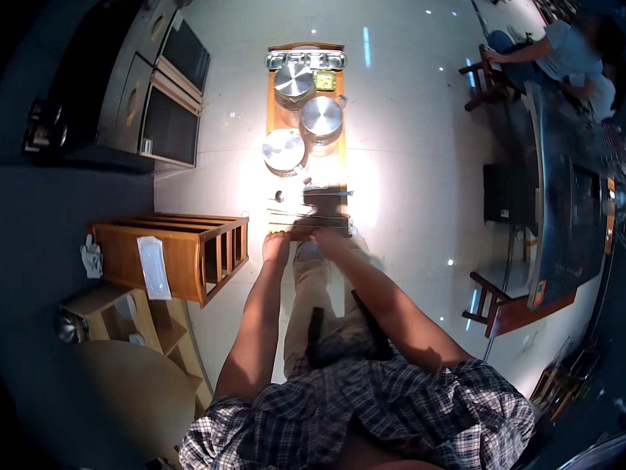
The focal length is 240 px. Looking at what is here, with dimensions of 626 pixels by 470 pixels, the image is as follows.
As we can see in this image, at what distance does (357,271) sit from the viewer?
0.48 metres

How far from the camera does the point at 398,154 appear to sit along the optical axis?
51.44 inches

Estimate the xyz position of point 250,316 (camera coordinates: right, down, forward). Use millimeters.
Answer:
(-113, 145, 398)

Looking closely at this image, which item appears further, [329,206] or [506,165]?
[506,165]

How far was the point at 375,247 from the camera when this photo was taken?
1.42 m

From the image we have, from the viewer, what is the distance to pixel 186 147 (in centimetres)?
119.3

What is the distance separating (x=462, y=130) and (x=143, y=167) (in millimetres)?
2088

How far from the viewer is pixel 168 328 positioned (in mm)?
1395

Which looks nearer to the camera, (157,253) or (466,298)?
(157,253)

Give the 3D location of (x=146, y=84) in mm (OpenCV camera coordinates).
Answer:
(-740, -628, 690)

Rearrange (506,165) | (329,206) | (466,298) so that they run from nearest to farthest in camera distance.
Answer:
1. (329,206)
2. (506,165)
3. (466,298)

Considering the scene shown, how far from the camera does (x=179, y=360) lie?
4.631ft

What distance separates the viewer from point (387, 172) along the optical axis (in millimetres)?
1316

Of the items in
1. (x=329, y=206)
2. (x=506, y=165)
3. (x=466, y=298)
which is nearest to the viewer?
(x=329, y=206)

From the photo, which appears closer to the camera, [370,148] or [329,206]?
[329,206]

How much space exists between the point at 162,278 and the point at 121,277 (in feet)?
0.81

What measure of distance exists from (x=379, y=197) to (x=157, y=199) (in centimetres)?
141.7

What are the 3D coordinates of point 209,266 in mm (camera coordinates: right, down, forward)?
(-428, 131, 923)

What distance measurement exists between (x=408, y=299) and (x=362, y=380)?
0.17 metres

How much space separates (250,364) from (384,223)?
1233 mm

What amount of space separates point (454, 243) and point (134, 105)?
1.90 m

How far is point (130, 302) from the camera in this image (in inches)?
38.15

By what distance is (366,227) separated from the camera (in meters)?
1.37
